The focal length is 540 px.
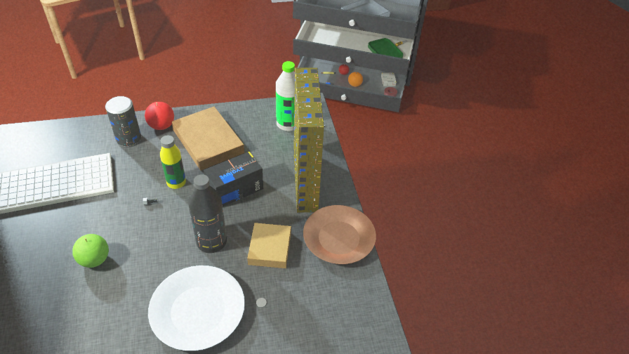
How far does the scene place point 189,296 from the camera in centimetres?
114.4

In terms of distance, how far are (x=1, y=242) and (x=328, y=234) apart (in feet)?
2.417

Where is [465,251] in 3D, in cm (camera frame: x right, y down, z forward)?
(63.5, 31.5, 229.5)

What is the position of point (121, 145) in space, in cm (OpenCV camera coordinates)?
(-50.8, -8.4, 143.3)

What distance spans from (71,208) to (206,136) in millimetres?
371

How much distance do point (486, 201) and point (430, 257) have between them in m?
0.436

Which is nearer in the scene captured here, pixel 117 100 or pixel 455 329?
pixel 117 100

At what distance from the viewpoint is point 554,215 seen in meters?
2.449

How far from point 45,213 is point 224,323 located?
1.731 feet

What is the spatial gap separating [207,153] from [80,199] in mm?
323

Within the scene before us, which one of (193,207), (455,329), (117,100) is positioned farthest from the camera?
(455,329)

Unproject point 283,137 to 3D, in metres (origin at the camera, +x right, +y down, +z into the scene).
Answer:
(-0.084, -0.108, 1.488)

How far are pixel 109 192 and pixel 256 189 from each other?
1.173 ft

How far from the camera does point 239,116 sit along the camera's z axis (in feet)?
5.052

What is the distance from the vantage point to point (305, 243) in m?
1.227

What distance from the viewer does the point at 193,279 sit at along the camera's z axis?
1164 mm

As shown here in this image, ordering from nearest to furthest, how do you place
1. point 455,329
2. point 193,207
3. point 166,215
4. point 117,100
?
point 193,207
point 166,215
point 117,100
point 455,329

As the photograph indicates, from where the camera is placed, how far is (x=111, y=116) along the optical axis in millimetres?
1361

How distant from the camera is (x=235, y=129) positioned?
1.502 m

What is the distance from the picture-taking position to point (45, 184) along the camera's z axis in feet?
4.329

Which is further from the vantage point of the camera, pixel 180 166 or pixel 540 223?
pixel 540 223

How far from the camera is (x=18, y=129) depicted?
146.9 centimetres

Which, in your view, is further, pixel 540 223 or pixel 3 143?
pixel 540 223
